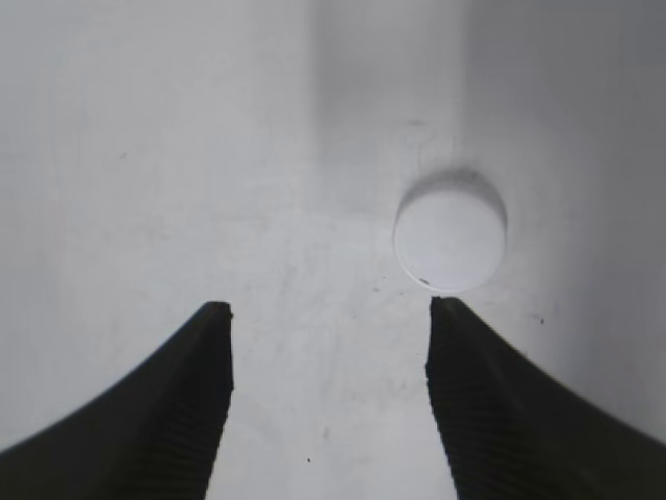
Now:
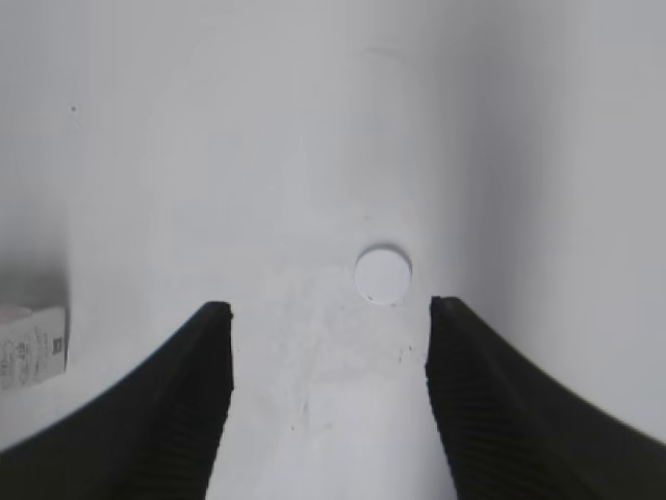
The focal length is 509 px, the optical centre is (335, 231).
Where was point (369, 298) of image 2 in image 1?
[424, 279]
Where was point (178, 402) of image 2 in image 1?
on the gripper
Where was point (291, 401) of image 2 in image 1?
[304, 423]
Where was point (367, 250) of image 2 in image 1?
[418, 194]
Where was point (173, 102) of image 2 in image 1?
out of view
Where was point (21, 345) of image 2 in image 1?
out of view
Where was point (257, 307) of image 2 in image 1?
[235, 289]
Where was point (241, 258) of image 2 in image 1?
[198, 211]
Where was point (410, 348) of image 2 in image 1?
hidden
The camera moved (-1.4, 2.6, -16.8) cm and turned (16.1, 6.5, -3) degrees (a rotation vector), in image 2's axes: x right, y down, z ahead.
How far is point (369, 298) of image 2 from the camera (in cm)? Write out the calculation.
In image 1: (424, 279)
Lens distortion: small
Without the rotation = (424, 279) rotated by (-16.1, -6.5, 3) degrees = (363, 433)
Shift in y = 433 - 298 = 135 px
Pixels from centre = 433 - 231 = 202 px
Depth = (focal length * move down - pixels from centre * move ahead) / shift = (509 * 2.6 - 202 * (-16.8)) / 135 = (1323.4 - (-3393.6)) / 135 = 4717 / 135 = 34.9 cm
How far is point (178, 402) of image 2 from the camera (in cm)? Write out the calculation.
In image 1: it moves with the camera, so can't triangulate
Depth ≈ 8.3 cm
